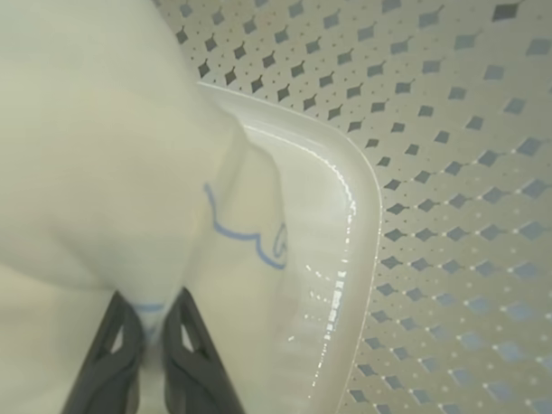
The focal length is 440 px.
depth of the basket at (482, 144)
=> 15.7 cm.
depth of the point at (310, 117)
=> 20.1 cm.
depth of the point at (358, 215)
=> 20.3 cm.
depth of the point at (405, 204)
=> 18.6 cm.
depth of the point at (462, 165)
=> 16.4 cm.
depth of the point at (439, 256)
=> 16.8 cm.
